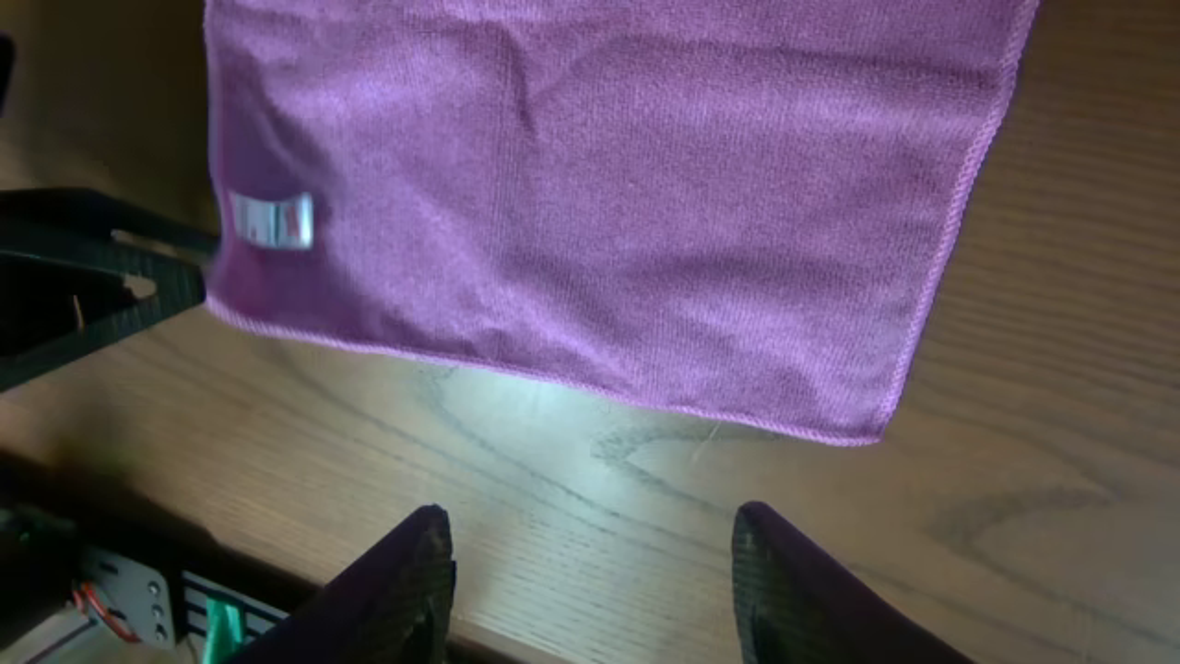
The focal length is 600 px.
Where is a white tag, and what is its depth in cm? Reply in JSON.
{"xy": [271, 222], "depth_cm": 27.0}
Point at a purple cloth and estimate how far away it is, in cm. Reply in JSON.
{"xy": [637, 187], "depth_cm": 22.6}
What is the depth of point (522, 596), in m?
0.314
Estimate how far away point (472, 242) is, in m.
0.252
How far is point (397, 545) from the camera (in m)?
0.076
